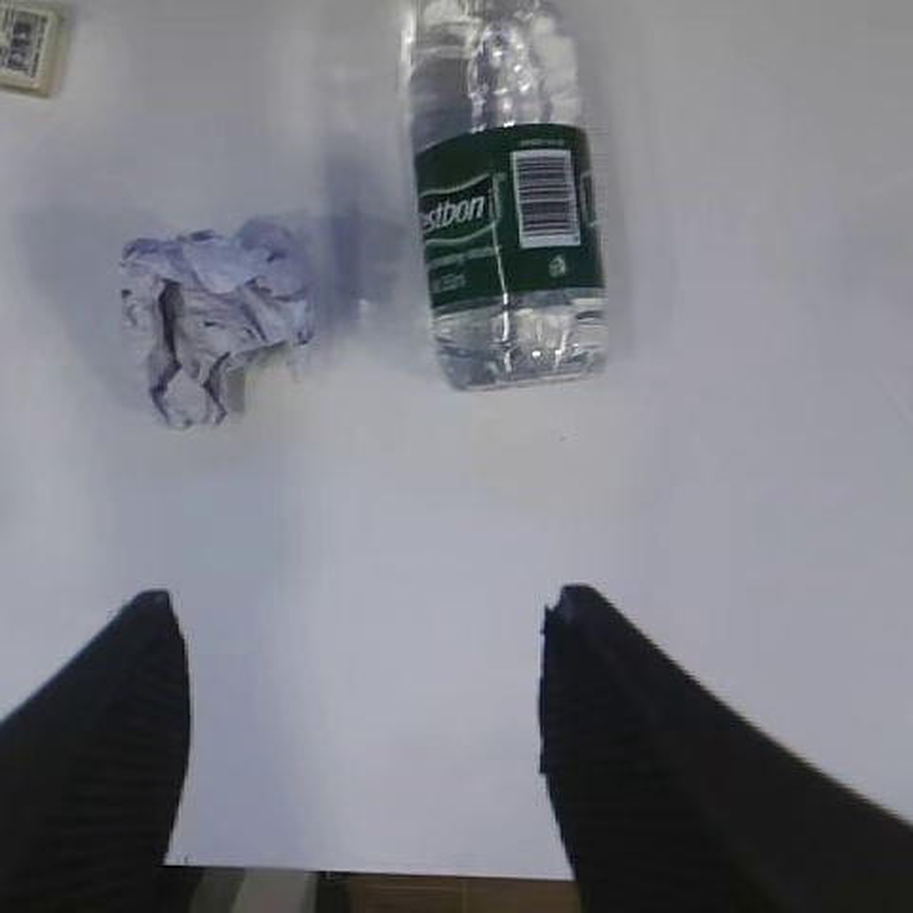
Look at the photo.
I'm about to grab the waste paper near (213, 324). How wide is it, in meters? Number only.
0.060

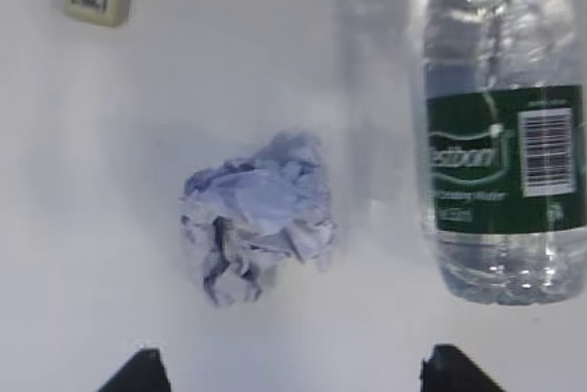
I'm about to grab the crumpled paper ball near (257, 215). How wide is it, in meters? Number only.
0.069

